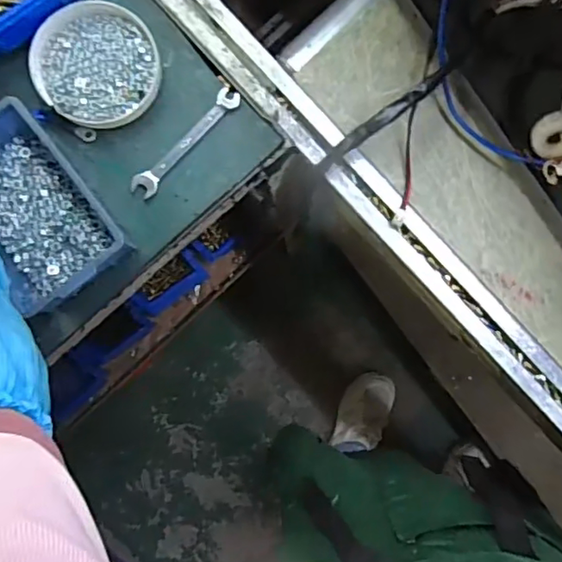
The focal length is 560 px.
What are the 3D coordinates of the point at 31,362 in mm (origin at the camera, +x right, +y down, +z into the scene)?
(-126, 41, 299)

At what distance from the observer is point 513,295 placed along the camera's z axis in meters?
0.50

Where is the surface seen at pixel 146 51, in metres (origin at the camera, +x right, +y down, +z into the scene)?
(-0.114, -0.199, 0.498)

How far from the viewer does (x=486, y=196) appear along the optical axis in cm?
50.7

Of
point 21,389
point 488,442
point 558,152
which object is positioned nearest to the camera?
point 21,389

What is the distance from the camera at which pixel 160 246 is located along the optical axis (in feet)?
1.66

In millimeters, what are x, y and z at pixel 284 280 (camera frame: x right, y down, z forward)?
(11, -1, 1194)

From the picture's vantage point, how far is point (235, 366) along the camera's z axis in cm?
124.8

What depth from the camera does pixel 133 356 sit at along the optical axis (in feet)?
2.97

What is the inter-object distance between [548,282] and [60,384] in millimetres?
679

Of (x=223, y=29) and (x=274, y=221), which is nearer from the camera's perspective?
(x=223, y=29)

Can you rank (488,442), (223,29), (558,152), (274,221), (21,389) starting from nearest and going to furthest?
1. (21,389)
2. (558,152)
3. (223,29)
4. (274,221)
5. (488,442)

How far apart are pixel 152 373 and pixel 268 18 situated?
2.572 feet

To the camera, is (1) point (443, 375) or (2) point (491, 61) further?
(1) point (443, 375)

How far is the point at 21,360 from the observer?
11.48 inches

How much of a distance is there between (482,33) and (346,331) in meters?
0.81

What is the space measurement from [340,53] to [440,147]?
0.420 ft

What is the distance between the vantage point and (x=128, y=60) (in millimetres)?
502

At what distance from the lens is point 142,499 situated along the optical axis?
1252 millimetres

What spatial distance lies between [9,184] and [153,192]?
0.394 feet

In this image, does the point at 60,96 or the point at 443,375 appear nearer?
the point at 60,96

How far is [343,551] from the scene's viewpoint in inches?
17.99

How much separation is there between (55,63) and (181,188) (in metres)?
0.15
